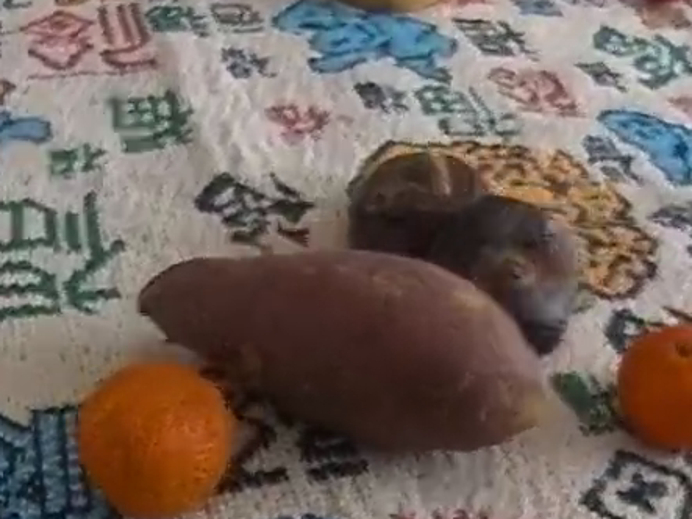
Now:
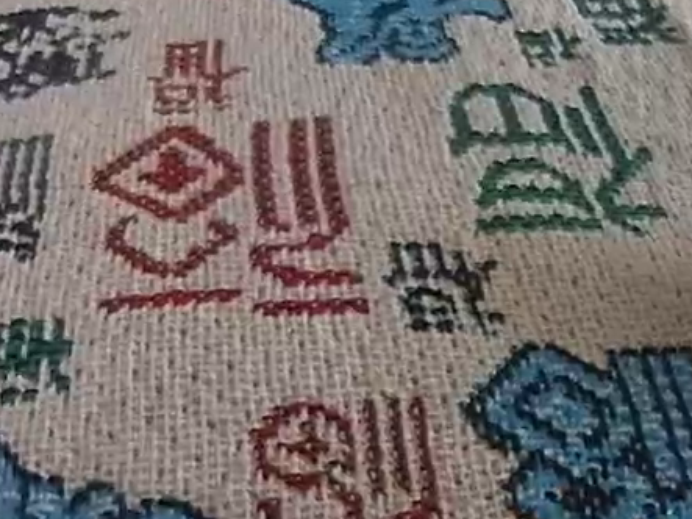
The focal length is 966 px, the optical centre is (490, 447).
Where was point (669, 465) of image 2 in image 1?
[58, 495]
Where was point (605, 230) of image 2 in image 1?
[62, 313]
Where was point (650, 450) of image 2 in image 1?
[45, 485]
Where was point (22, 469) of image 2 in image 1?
out of view
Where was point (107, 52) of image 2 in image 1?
out of view
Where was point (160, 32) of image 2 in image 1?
out of view
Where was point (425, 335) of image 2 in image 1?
out of view
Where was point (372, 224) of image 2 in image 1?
out of view
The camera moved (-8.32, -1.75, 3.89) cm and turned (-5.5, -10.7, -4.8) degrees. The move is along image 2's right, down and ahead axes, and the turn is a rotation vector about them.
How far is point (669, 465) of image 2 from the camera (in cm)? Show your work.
Same point in image 1: (58, 495)
Lens distortion: too large to triangulate
Estimated depth ≈ 16.0 cm
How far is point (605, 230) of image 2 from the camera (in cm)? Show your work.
Same point in image 1: (62, 313)
Lens distortion: too large to triangulate
Estimated depth ≈ 19.3 cm
